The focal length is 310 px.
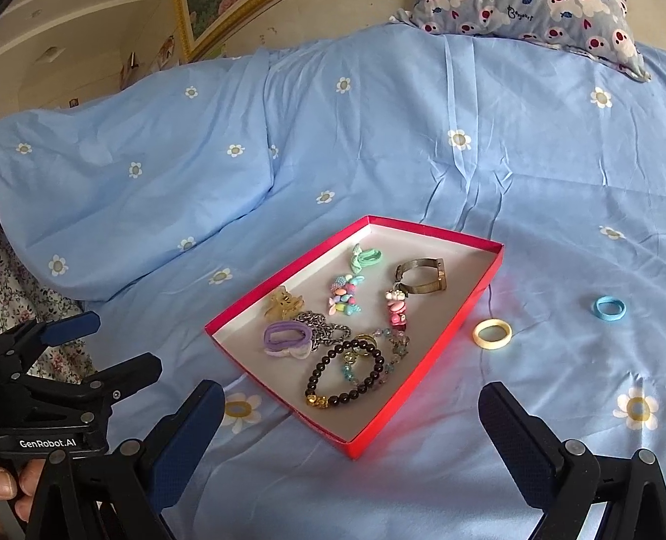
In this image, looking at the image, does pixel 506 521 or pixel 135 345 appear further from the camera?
pixel 135 345

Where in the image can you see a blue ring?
[609, 308]

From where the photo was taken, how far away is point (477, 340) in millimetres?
234

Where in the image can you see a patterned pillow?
[521,0]

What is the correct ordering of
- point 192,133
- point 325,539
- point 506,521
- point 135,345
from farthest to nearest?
point 192,133 → point 135,345 → point 325,539 → point 506,521

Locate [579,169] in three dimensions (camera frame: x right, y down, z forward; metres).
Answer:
(0.423, -0.188, 0.383)

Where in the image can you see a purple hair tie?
[284, 336]

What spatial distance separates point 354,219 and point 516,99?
40.9 cm

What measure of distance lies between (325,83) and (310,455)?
30.96 inches

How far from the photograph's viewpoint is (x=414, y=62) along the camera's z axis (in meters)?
0.524

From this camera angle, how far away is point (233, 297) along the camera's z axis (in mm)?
437

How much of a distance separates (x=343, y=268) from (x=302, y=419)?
0.739 feet

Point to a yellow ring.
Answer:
[492,333]

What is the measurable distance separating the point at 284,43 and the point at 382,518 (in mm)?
1327

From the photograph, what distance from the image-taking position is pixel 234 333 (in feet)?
1.063

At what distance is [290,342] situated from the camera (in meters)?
0.275

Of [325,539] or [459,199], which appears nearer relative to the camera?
[325,539]

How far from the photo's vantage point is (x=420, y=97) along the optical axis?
1.744 feet

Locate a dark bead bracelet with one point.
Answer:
(343, 376)

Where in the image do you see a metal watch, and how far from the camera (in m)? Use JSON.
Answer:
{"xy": [419, 277], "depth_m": 0.339}

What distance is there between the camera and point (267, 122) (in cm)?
84.5

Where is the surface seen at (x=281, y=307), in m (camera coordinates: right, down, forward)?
(-0.054, 0.039, 0.316)

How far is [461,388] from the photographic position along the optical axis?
20.0 cm
